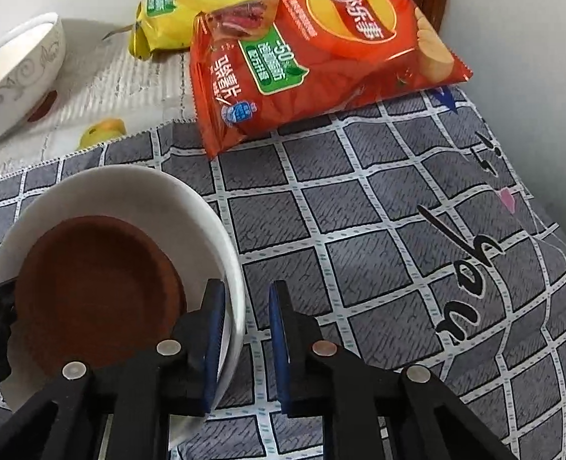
In this photo, does the spot at pixel (21, 370) lie less than 20 centimeters from the point the shot was taken from?
1. Yes 2. No
1

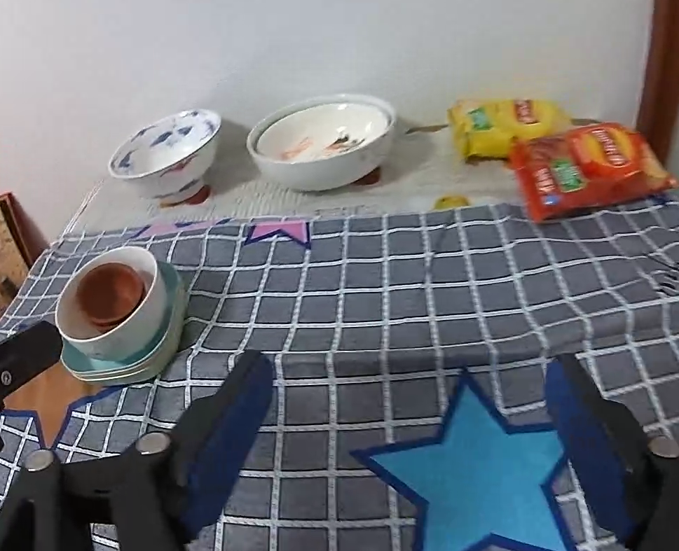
In this photo, does the spot at pixel (170, 237) lie less than 90 centimeters from the point the shot was taken from?
1. Yes 2. No
1

